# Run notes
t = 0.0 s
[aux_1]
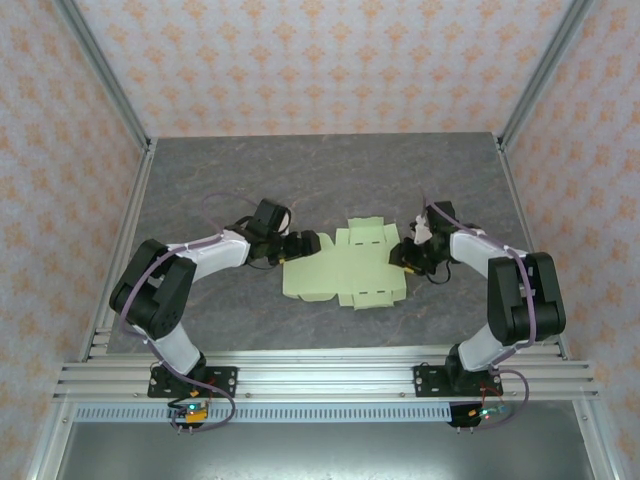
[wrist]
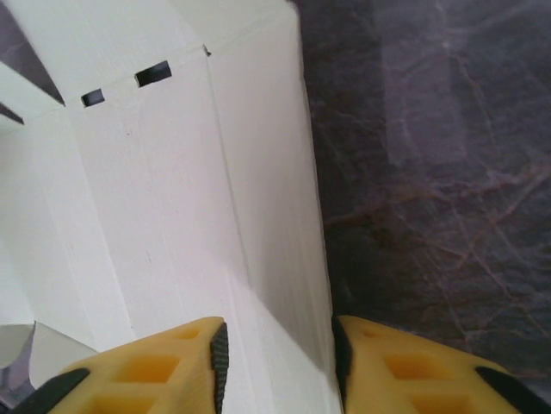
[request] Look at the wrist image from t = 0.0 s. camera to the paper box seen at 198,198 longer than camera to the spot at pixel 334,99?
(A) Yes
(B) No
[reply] A
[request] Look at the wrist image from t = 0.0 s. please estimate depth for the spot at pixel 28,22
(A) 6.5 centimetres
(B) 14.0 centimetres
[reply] B
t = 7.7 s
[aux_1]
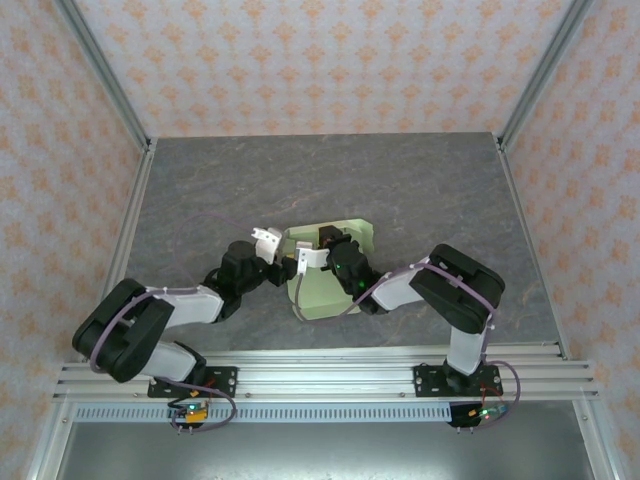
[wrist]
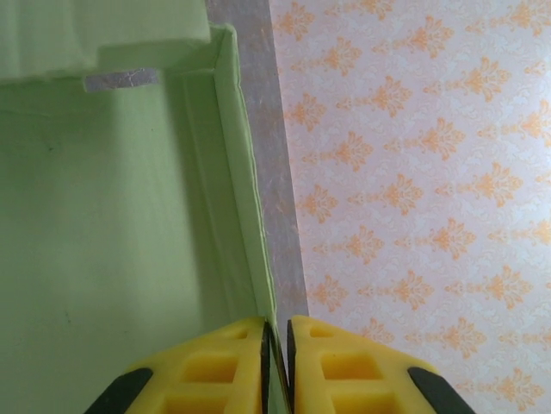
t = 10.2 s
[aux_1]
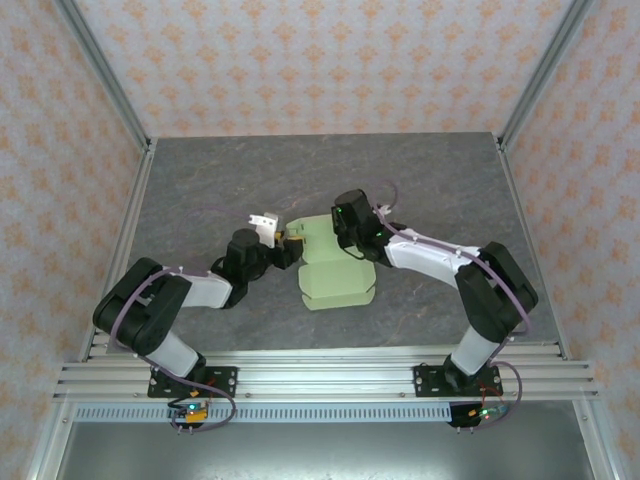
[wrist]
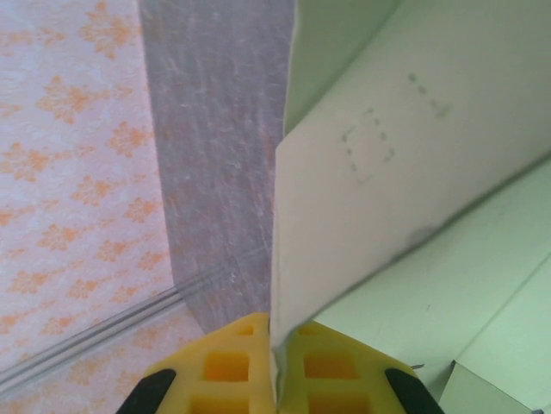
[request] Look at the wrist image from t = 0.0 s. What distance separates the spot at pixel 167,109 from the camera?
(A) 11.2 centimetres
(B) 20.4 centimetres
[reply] A
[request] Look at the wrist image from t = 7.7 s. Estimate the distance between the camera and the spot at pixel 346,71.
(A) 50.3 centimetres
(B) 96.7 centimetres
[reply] A
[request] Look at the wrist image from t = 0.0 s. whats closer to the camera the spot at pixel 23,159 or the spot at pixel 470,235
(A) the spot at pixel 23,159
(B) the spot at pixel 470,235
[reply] B
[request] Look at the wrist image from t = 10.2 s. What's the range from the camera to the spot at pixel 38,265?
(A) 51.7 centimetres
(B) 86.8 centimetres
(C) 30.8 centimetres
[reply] A
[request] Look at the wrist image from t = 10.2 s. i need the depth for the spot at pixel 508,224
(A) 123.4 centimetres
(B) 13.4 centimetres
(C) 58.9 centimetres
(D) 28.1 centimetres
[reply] B
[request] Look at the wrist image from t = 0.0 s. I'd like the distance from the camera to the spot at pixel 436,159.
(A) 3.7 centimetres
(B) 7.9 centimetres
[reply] B
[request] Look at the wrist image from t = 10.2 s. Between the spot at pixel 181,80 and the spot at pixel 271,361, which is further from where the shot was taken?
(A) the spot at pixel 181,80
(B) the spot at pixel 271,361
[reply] A
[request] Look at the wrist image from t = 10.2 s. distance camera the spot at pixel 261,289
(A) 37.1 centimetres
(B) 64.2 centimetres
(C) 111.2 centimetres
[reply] A
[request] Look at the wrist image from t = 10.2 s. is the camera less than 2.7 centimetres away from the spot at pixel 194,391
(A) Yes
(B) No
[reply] B
